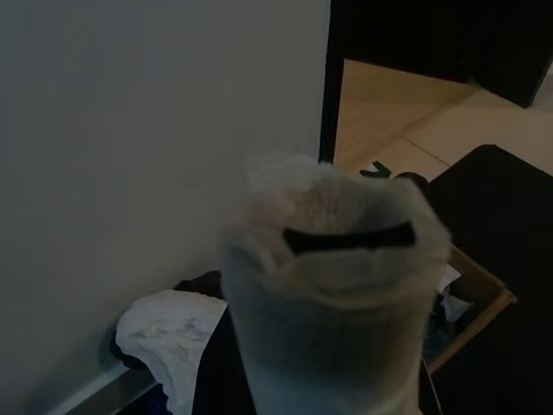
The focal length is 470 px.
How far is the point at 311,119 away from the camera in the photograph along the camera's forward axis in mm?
621

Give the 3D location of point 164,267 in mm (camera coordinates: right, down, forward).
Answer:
(-142, 75, 592)

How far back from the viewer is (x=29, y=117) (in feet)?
1.172

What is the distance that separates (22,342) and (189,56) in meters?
0.350

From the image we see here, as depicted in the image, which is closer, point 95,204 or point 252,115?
point 95,204

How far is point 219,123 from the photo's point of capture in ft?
1.653

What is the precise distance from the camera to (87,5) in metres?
0.336

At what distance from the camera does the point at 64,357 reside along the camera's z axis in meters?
0.564

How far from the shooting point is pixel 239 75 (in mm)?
483

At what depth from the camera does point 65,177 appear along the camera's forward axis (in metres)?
0.411

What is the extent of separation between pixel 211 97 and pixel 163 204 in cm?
13.0

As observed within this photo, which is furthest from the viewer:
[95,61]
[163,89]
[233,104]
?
[233,104]

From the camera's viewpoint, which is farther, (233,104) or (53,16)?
(233,104)

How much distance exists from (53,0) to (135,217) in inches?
9.38

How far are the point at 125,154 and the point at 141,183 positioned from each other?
0.045 metres

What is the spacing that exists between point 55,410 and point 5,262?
0.965 ft

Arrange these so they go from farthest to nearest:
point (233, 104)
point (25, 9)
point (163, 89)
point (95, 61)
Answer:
point (233, 104) → point (163, 89) → point (95, 61) → point (25, 9)

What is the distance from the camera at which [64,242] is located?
1.492 ft

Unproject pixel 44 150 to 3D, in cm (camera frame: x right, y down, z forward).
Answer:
(-19.0, -4.6, 38.3)

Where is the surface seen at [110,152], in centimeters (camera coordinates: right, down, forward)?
(-15.2, -5.1, 42.9)

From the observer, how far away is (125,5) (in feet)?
1.166

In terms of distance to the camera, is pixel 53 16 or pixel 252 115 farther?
pixel 252 115

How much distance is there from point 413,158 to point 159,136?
824 millimetres
